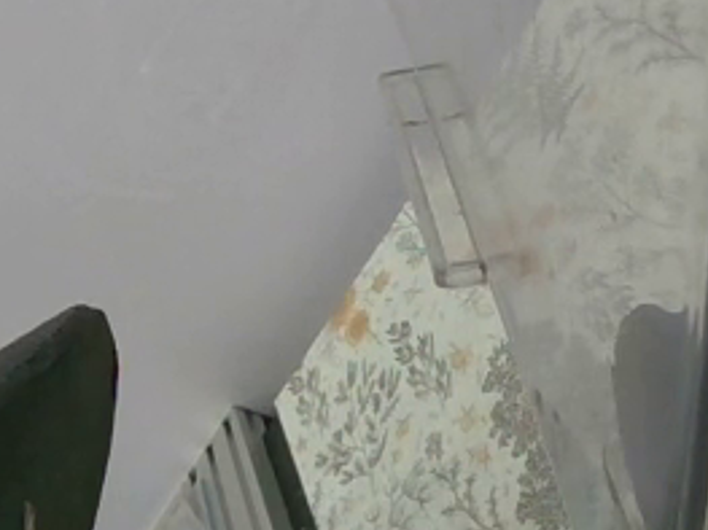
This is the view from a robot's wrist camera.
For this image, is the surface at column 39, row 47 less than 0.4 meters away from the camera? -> no
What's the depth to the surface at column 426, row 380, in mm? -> I'd estimate 779 millimeters.
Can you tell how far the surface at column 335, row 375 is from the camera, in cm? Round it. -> 88 centimeters from the camera.
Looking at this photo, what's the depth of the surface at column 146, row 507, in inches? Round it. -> 41 inches from the camera.
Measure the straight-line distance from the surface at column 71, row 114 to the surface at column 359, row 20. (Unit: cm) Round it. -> Around 22 centimeters, point to point.
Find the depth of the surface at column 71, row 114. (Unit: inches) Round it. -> 33 inches or so.
